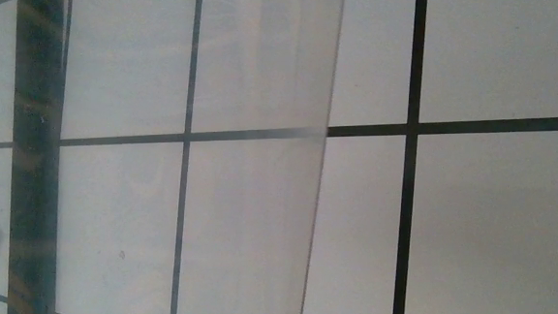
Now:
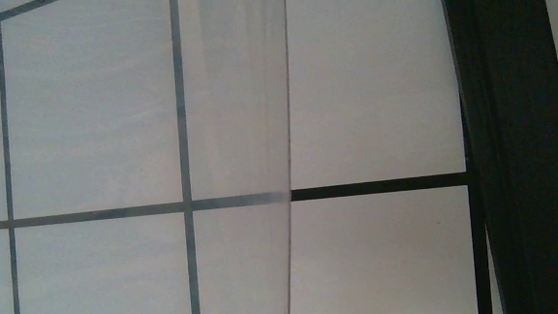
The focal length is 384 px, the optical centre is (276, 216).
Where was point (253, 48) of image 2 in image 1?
out of view
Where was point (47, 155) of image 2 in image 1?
[241, 67]
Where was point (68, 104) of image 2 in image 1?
[274, 13]
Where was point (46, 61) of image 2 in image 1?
out of view
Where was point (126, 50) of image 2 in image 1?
out of view
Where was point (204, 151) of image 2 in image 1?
[445, 68]
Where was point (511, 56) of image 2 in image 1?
out of view
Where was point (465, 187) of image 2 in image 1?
out of view
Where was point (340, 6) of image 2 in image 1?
out of view
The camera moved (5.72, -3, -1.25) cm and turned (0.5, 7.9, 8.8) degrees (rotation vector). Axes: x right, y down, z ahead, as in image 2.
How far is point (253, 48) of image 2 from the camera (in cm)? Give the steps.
Same point in image 1: out of view, so can't triangulate
Depth by eye: about 13.8 cm
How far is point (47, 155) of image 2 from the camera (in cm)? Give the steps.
Same point in image 1: (241, 67)
Lens distortion: small
With the camera's turn undone = (241, 67) rotated by (-0.5, -7.9, -8.8) degrees = (164, 78)
Shift in x = 164 - 47 = 117 px
Pixels from centre = 164 - 276 = -112 px
Depth = (focal length * move right - pixels from centre * move ahead) / shift = (384 * 5.72 - (-112) * (-1.25)) / 117 = (2196.48 - 140) / 117 = 2056.48 / 117 = 17.6 cm
